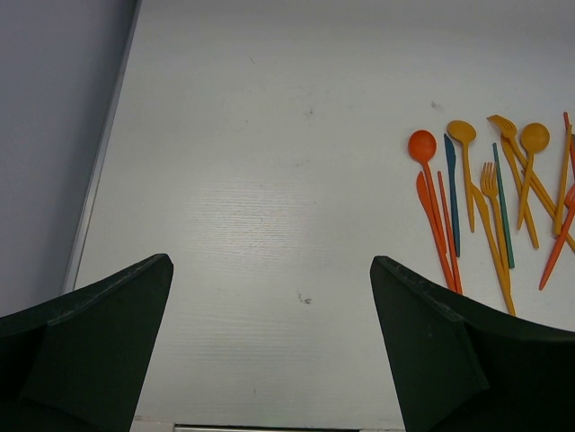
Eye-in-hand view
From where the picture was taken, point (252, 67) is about 0.544 metres away.
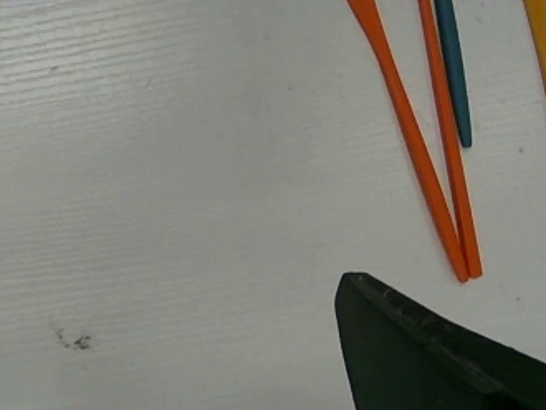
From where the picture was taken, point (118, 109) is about 0.296 metres away.
